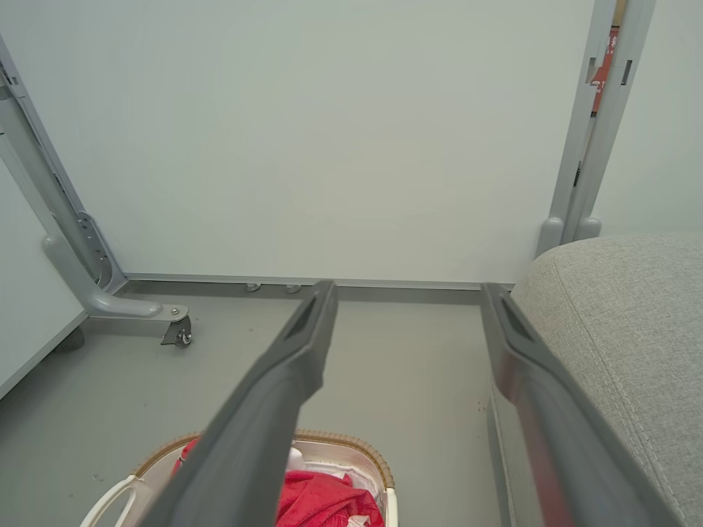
Find the depth of the point at (x=689, y=504). Give it in cm. A rough figure will do. Leave out the unit. 17
checking depth order, the point at (x=625, y=250) or the point at (x=587, y=211) nearer the camera? point at (x=625, y=250)
Using depth, how far is the point at (x=587, y=211) from the point at (x=283, y=50)? Give it in cm. A rough figure will do. Leave out the unit. 59
Checking: how far is the point at (x=676, y=309) from my camera right now? Give it in cm. A rough figure will do. Leave out the unit. 26
Estimate depth: the point at (x=436, y=337). Give it in cm. A rough figure will do. Leave out the unit. 69
Camera-to-point at (x=481, y=75) range? Give it in cm. A rough figure will do. Leave out the unit. 54
The point at (x=283, y=50) — depth? Give it in cm. A rough figure will do. Leave out the unit. 58
